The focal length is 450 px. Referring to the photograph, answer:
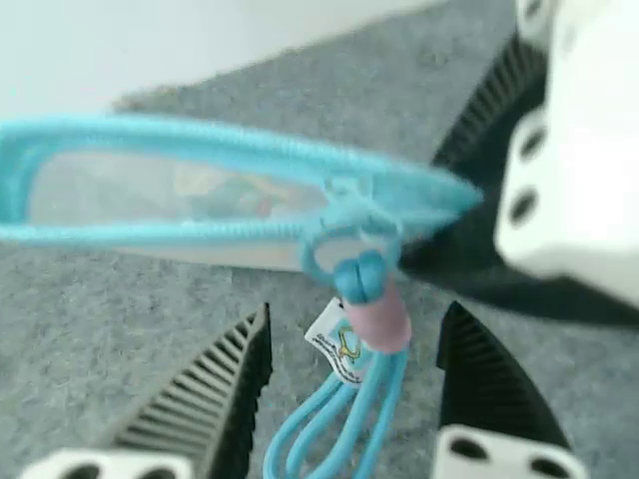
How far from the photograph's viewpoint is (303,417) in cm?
21.2

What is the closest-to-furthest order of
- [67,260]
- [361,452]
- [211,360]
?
[211,360] → [361,452] → [67,260]

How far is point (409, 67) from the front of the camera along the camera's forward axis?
1.014 feet

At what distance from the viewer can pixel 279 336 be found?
0.232 meters

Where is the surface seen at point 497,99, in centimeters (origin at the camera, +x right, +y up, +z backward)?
(4.4, 3.3, -10.8)

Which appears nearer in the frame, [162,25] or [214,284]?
[214,284]

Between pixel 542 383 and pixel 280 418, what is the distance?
12.9 centimetres

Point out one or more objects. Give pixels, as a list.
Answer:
- cord (346,443)

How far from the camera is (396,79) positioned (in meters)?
0.305

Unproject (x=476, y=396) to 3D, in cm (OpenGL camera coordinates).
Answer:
(3.4, -3.2, -9.3)

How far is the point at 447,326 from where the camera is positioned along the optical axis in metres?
0.122

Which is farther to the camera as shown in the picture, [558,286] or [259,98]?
[259,98]

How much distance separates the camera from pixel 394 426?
0.700 ft

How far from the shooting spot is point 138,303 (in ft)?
0.872

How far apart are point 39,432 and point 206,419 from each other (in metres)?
0.198

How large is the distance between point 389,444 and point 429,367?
4.1 centimetres

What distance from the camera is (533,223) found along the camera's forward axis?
0.069 m

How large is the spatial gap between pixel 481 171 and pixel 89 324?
0.236 metres
